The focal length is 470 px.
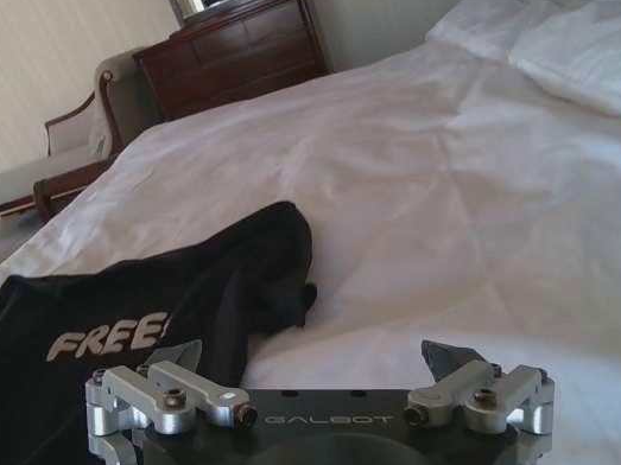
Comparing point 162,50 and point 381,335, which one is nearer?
point 381,335

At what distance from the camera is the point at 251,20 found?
2.76 m

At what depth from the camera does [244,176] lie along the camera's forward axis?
0.86 m

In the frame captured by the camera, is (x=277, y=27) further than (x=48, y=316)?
Yes

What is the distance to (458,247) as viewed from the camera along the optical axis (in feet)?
1.58

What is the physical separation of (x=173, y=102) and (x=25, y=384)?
2800 millimetres

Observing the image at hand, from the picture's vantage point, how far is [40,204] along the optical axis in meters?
1.76

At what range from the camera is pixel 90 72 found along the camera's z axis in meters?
3.44

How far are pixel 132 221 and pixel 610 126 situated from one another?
0.75 m

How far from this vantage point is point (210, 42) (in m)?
2.83

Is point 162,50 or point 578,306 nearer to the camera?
point 578,306

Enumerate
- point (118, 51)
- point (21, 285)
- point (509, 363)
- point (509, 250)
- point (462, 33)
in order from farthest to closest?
point (118, 51) → point (462, 33) → point (21, 285) → point (509, 250) → point (509, 363)

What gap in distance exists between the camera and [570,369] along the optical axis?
0.30m

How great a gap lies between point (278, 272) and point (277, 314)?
0.07 meters

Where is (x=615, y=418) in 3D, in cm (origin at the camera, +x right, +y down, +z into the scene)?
(17.3, 10.6, 26.8)

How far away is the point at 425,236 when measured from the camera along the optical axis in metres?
0.52

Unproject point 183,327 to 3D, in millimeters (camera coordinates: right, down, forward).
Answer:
(-139, 105, 500)

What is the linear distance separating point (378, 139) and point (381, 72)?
22.22 inches

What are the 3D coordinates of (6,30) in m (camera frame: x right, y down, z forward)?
(-2.238, -1.493, 3.328)

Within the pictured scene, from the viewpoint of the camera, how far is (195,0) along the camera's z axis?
3.13m

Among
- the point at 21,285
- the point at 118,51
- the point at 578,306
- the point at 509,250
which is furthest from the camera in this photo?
the point at 118,51

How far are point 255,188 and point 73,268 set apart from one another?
327mm

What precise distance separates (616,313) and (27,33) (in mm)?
4070
